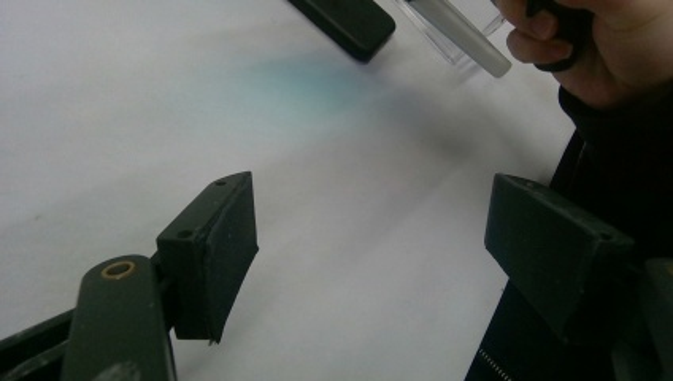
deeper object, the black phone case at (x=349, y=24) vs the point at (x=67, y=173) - The black phone case at (x=349, y=24)
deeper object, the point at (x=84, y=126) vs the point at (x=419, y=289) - The point at (x=419, y=289)
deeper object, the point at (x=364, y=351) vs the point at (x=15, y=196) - The point at (x=364, y=351)
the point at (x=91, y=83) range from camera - 6 inches
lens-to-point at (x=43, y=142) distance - 6 inches
